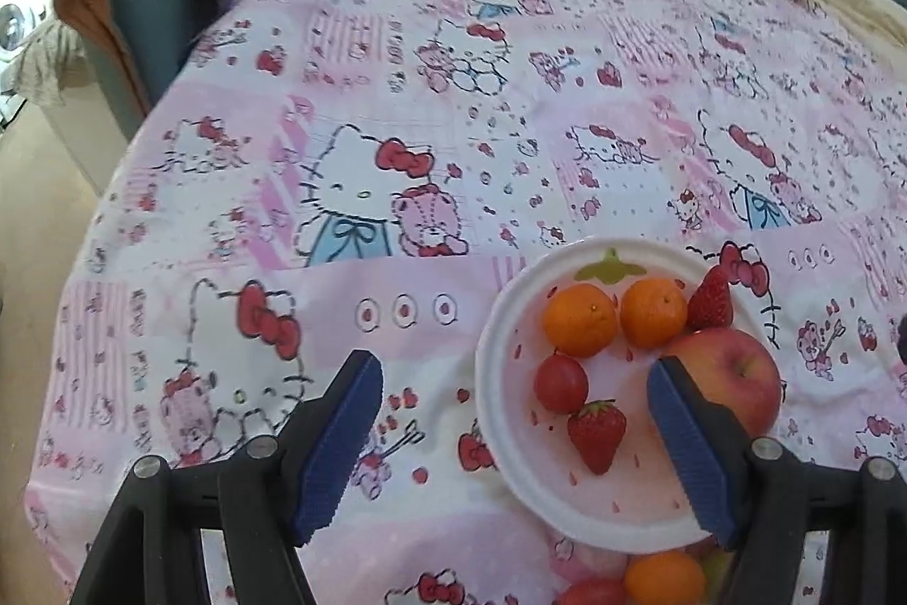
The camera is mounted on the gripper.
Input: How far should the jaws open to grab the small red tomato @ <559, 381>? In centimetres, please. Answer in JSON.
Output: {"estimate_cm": 3.0}
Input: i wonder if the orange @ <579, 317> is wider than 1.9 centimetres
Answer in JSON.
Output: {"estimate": true}
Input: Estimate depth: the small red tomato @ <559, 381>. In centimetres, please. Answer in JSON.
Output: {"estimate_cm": 22.8}
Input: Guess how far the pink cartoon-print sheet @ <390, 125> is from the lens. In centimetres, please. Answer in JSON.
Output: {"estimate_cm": 32.9}
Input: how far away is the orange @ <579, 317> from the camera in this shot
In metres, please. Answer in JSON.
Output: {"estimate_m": 0.242}
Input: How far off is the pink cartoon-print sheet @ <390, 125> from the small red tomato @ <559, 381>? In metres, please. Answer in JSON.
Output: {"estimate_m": 0.232}
